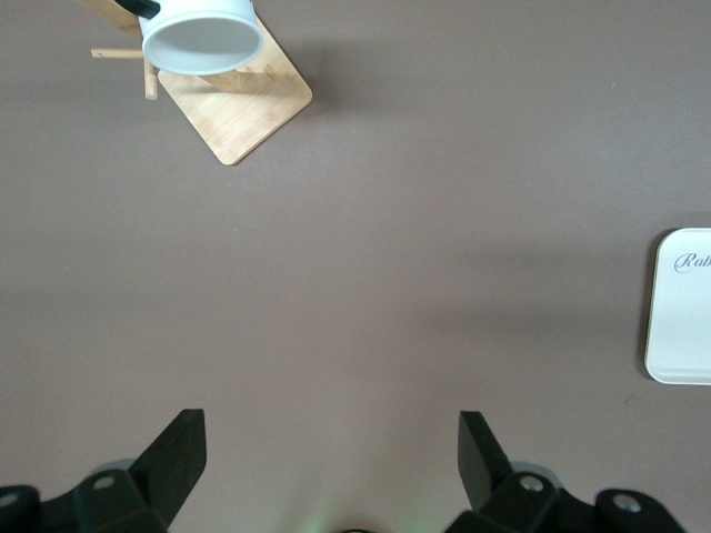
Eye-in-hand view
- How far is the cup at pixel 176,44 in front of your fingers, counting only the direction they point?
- That'd be 193 mm.
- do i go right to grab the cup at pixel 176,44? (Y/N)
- N.
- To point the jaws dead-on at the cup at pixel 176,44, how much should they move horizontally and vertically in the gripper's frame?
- Move 134 mm left and 225 mm up.
